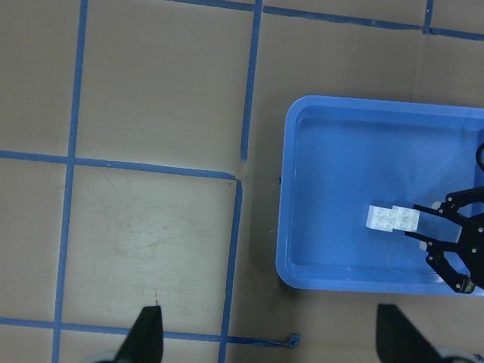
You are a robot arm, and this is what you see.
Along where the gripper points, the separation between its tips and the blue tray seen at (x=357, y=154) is 35.7 cm.
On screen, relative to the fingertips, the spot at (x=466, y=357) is lower.
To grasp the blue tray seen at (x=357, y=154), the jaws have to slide right.
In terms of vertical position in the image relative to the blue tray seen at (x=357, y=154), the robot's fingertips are further down.
